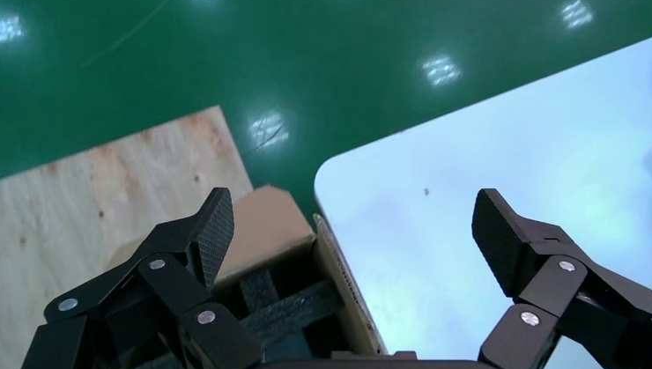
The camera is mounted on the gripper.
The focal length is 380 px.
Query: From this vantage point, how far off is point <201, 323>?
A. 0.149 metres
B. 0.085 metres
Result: B. 0.085 metres
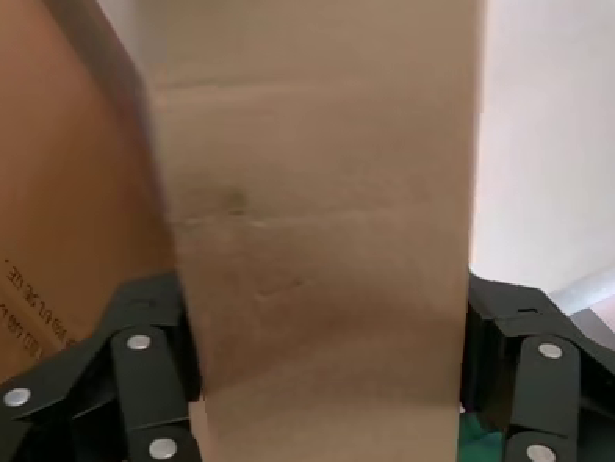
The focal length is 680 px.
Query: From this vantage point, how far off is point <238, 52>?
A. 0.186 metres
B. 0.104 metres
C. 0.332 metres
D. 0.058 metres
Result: B. 0.104 metres
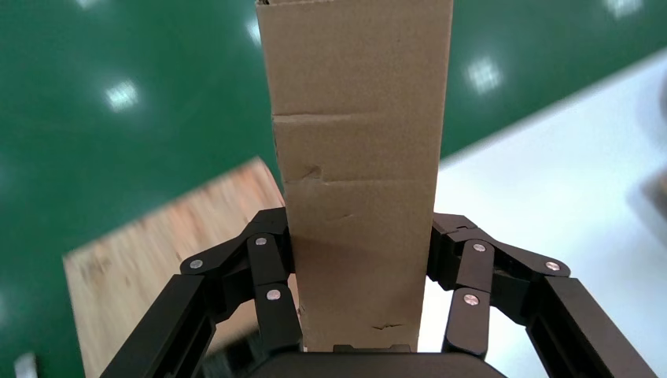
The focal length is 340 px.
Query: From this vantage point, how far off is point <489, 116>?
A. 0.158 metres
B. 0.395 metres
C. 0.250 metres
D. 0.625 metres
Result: D. 0.625 metres
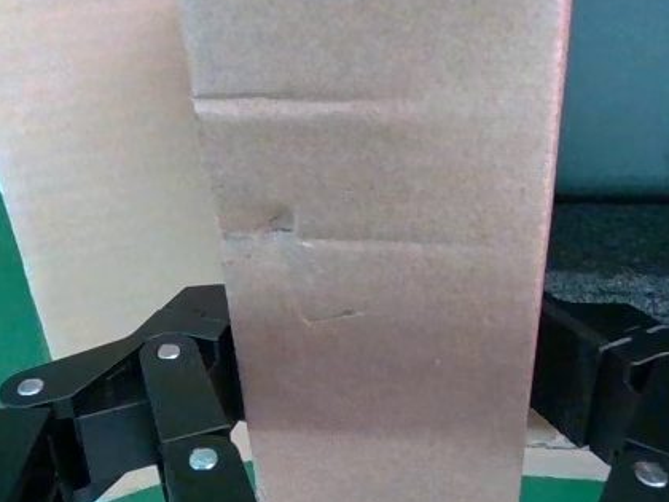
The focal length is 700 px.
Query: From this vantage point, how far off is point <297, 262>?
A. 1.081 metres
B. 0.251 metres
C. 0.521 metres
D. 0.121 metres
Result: D. 0.121 metres
